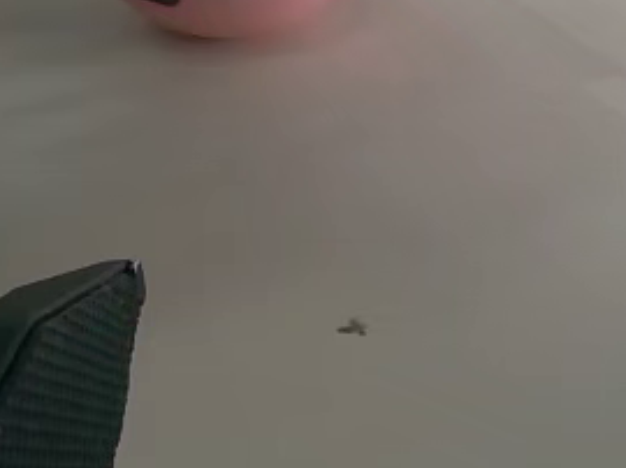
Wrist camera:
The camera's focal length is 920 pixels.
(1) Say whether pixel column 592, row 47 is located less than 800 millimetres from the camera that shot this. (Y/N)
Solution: Y
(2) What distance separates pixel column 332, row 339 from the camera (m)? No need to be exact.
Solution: approximately 0.27 metres
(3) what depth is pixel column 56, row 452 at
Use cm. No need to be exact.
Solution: approximately 8 centimetres
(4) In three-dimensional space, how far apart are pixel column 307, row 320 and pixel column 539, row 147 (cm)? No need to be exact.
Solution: approximately 14 centimetres
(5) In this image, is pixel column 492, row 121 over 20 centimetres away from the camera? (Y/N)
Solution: Y
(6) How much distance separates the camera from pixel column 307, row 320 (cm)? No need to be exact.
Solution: approximately 27 centimetres
